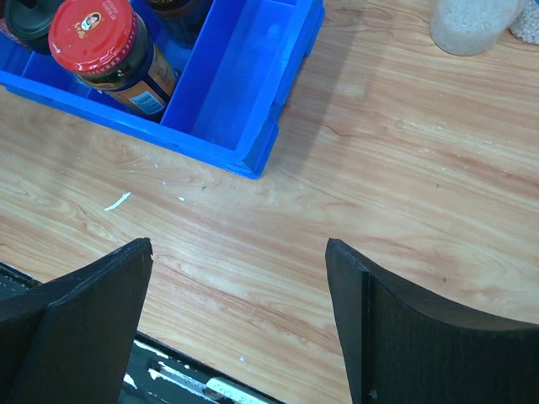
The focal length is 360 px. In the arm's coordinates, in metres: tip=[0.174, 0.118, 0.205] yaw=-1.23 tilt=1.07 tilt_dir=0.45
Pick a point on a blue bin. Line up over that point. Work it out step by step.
Blue bin: pixel (238, 66)
Where the gripper would land: (287, 260)
Error right in the picture ~ -0.046 m
Error up in the picture ~ 0.198 m
Picture right, in the arm's axes = (cos(yaw), sin(yaw)) = (cos(-1.23), sin(-1.23)) = (0.334, -0.942)
Picture up, in the arm's axes = (-sin(yaw), cos(yaw)) = (0.942, 0.334)
Move = error right * picture right + error up * picture up = -0.046 * (0.334, -0.942) + 0.198 * (0.942, 0.334) = (0.171, 0.109) m
New position = tip + move = (0.174, 0.118) + (0.171, 0.109) = (0.345, 0.227) m
Length of the move = sqrt(0.171**2 + 0.109**2) = 0.203 m
Lined up before the move (within 0.02 m)? 0.203 >= 0.02, so no
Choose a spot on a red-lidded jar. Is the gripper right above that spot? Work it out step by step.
Red-lidded jar: pixel (102, 45)
Where the gripper would land: (287, 260)
Error right in the picture ~ -0.108 m
Error up in the picture ~ 0.140 m
Picture right, in the arm's axes = (cos(yaw), sin(yaw)) = (cos(-1.23), sin(-1.23)) = (0.334, -0.942)
Picture up, in the arm's axes = (-sin(yaw), cos(yaw)) = (0.942, 0.334)
Move = error right * picture right + error up * picture up = -0.108 * (0.334, -0.942) + 0.140 * (0.942, 0.334) = (0.096, 0.148) m
New position = tip + move = (0.174, 0.118) + (0.096, 0.148) = (0.270, 0.266) m
Length of the move = sqrt(0.096**2 + 0.148**2) = 0.176 m
Lined up (within 0.02 m)? 0.176 >= 0.02, so no
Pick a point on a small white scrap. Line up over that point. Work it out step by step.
Small white scrap: pixel (127, 194)
Where the gripper would land: (287, 260)
Error right in the picture ~ -0.168 m
Error up in the picture ~ 0.070 m
Picture right, in the arm's axes = (cos(yaw), sin(yaw)) = (cos(-1.23), sin(-1.23)) = (0.334, -0.942)
Picture up, in the arm's axes = (-sin(yaw), cos(yaw)) = (0.942, 0.334)
Move = error right * picture right + error up * picture up = -0.168 * (0.334, -0.942) + 0.070 * (0.942, 0.334) = (0.010, 0.182) m
New position = tip + move = (0.174, 0.118) + (0.010, 0.182) = (0.184, 0.300) m
Length of the move = sqrt(0.010**2 + 0.182**2) = 0.182 m
Lined up before the move (within 0.02 m)? 0.182 >= 0.02, so no
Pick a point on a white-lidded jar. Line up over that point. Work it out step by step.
White-lidded jar: pixel (469, 21)
Where the gripper would land: (287, 260)
Error right in the picture ~ 0.157 m
Error up in the picture ~ 0.187 m
Picture right, in the arm's axes = (cos(yaw), sin(yaw)) = (cos(-1.23), sin(-1.23)) = (0.334, -0.942)
Picture up, in the arm's axes = (-sin(yaw), cos(yaw)) = (0.942, 0.334)
Move = error right * picture right + error up * picture up = 0.157 * (0.334, -0.942) + 0.187 * (0.942, 0.334) = (0.229, -0.085) m
New position = tip + move = (0.174, 0.118) + (0.229, -0.085) = (0.403, 0.033) m
Length of the move = sqrt(0.229**2 + (-0.085)**2) = 0.244 m
Lined up before the move (within 0.02 m)? 0.244 >= 0.02, so no
